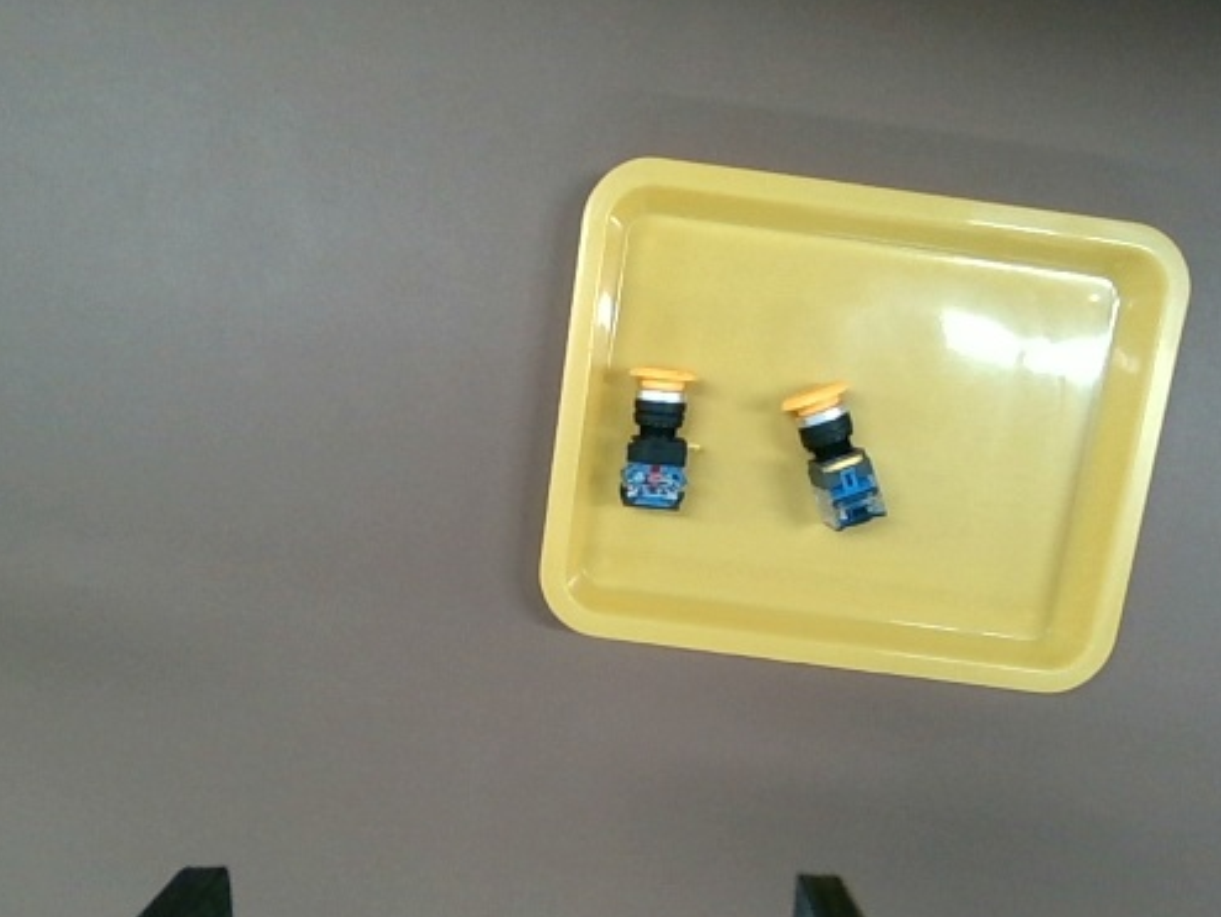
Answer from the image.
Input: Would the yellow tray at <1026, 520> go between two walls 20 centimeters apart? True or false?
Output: False.
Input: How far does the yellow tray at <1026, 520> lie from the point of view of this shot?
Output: About 56.2 centimeters.
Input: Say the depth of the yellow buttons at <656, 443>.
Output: About 53.1 centimeters.
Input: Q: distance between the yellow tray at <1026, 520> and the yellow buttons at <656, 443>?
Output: About 22.7 centimeters.
